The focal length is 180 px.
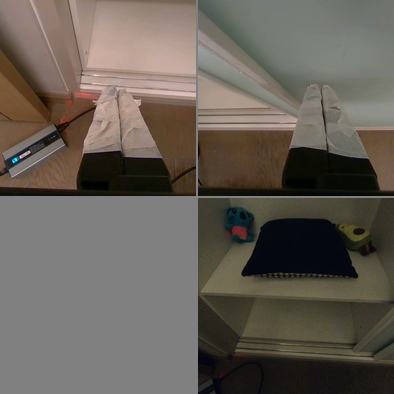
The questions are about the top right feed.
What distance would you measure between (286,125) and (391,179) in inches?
21.13

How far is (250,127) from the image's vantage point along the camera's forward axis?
0.872m

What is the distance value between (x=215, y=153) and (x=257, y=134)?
253 millimetres

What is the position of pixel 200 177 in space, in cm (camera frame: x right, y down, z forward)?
(-50.2, 41.6, 93.3)

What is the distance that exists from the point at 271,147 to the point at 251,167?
0.472ft

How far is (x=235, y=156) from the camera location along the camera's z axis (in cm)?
91.9

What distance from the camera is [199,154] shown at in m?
0.956

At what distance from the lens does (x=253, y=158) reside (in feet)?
2.953

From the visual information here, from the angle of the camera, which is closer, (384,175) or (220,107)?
(384,175)

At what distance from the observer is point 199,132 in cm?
97.9

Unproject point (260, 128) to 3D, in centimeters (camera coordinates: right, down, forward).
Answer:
(-17.4, 15.2, 87.2)

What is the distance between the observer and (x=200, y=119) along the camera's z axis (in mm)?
923

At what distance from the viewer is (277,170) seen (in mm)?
867

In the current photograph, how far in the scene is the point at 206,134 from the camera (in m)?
0.969

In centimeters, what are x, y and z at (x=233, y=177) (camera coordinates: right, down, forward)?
(-31.9, 40.8, 90.2)

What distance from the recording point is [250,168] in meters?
0.895

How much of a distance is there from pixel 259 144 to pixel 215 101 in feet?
1.036

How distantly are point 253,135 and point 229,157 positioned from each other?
168 millimetres

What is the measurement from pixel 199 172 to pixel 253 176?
0.977ft
